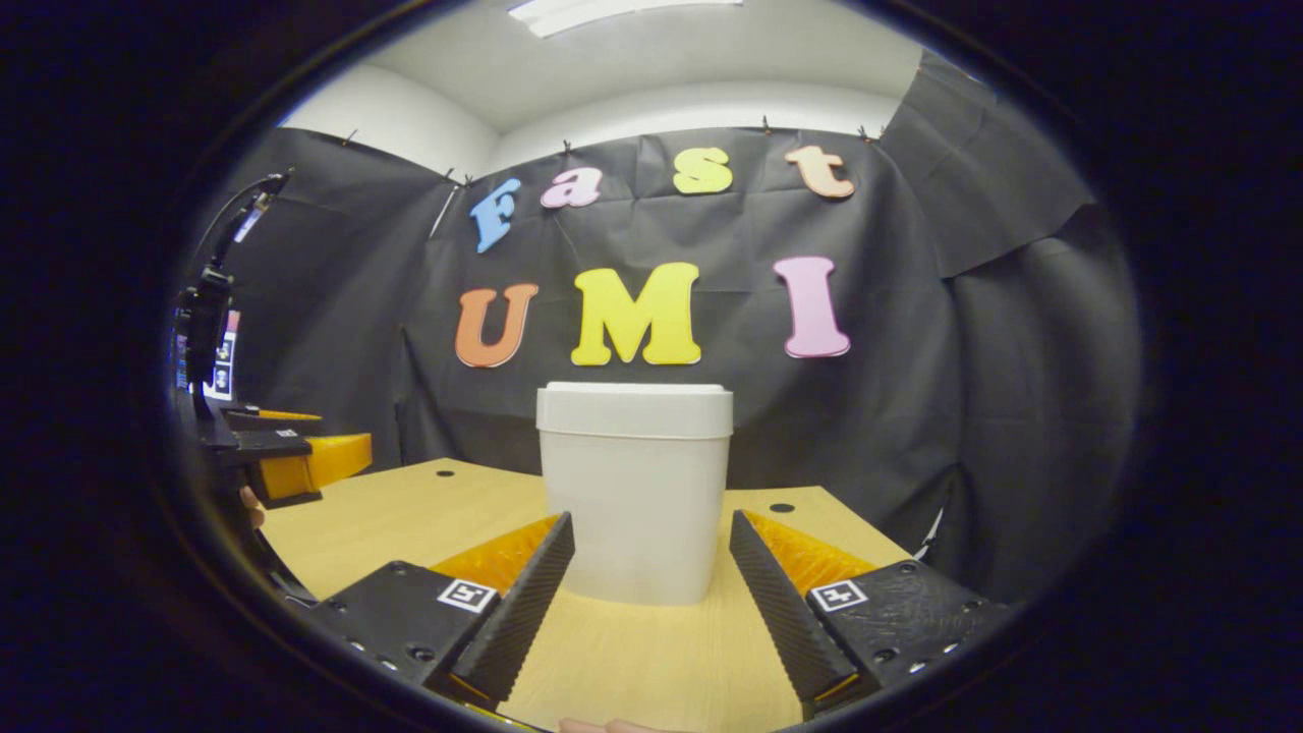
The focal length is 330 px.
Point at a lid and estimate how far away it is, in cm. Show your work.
Pixel: (585, 408)
Endpoints: (538, 408), (731, 412)
Size in the image = sqrt((731 - 538)**2 + (412 - 408)**2) = 193 px
True size ~ 18.8 cm
Depth = focal length * true size / size in the image = 330 * 18.8 / 193 = 32.1 cm
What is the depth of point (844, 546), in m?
0.41
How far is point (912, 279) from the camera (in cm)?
64.3
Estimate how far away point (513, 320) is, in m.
0.92
